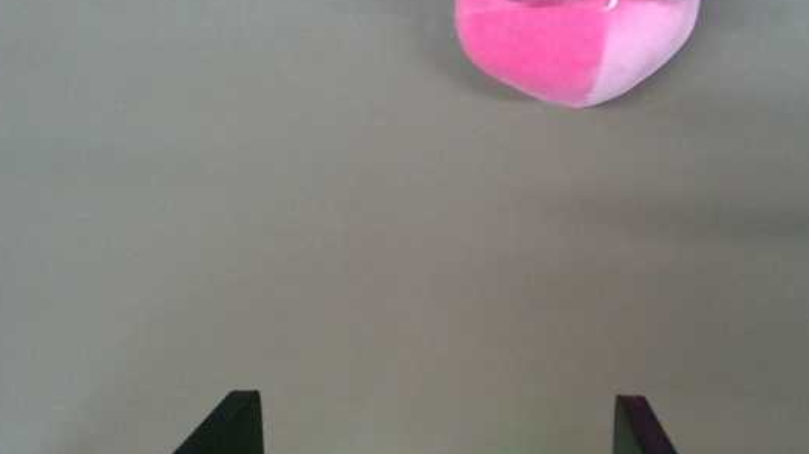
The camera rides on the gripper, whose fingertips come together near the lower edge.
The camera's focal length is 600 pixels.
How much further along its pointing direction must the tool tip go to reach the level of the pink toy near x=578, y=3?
22.8 cm
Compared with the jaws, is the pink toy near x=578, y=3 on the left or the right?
right
